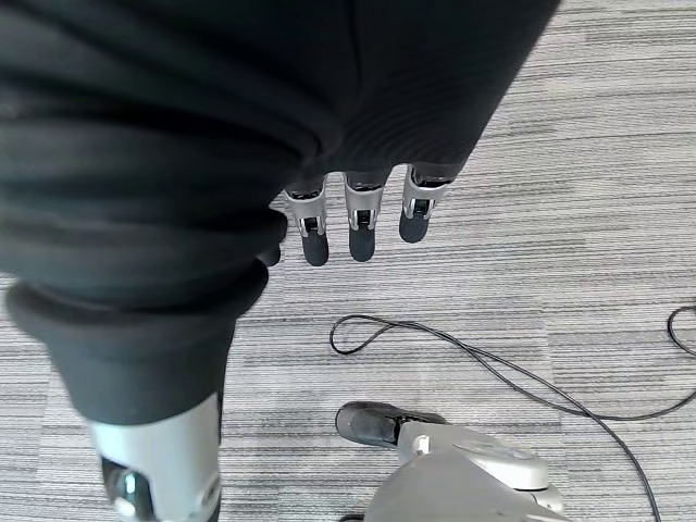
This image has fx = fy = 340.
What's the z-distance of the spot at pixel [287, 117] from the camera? 6.1 cm
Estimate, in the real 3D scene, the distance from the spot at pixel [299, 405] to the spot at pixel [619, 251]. 64.0 cm
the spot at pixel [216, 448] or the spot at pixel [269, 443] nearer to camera the spot at pixel [216, 448]
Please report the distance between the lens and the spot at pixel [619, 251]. 62.1 cm
